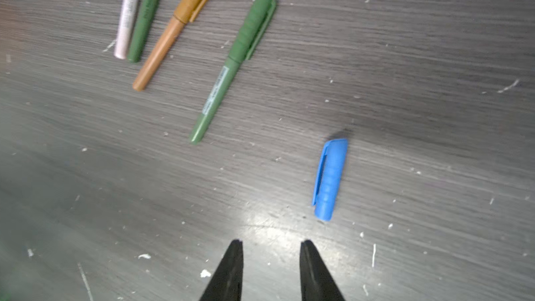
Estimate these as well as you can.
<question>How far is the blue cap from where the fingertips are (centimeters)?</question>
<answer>8.2</answer>
